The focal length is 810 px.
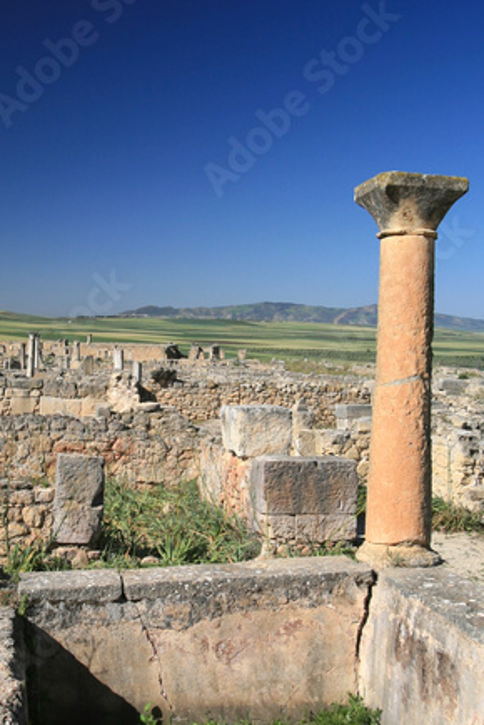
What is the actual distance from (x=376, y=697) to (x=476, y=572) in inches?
185

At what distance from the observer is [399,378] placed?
6284 mm

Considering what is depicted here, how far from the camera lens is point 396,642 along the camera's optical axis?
207 inches

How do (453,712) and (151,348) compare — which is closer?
(453,712)

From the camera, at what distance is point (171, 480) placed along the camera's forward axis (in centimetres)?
1304

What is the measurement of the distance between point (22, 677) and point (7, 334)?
209 ft

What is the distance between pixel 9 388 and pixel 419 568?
535 inches

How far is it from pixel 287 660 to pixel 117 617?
1.23 metres

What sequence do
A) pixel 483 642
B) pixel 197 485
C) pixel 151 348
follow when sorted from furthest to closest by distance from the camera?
1. pixel 151 348
2. pixel 197 485
3. pixel 483 642

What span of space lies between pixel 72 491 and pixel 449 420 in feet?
27.5

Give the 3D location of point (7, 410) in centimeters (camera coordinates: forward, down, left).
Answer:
(1652, 104, 491)

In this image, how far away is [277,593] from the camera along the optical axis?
550 centimetres

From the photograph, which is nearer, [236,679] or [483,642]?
[483,642]

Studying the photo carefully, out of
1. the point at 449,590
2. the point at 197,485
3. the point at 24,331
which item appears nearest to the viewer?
the point at 449,590

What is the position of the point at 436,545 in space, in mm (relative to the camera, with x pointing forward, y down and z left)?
(10935, 2455, -2549)

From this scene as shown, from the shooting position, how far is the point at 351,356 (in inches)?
2581

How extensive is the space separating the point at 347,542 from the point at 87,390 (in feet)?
42.7

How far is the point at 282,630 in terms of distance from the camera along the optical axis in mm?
5509

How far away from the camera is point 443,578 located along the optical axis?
18.1ft

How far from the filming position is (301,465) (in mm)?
6701

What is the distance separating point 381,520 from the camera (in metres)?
6.11

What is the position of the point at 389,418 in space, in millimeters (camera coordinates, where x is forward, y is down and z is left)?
(6289, 445, -1112)

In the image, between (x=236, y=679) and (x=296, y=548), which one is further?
(x=296, y=548)
